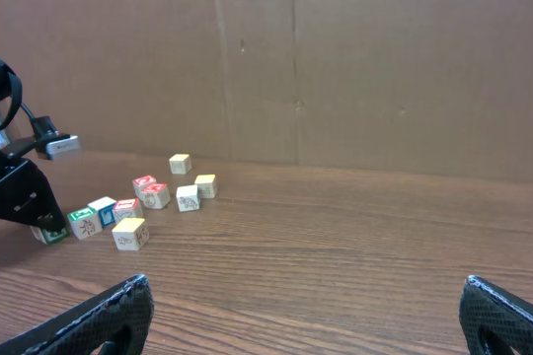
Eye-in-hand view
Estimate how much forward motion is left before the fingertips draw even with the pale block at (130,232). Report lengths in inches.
Around 10.3in
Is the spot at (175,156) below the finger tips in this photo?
No
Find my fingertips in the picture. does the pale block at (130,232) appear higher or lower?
Higher
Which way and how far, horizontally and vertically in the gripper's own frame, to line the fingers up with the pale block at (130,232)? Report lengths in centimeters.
21.9cm left, 15.9cm down
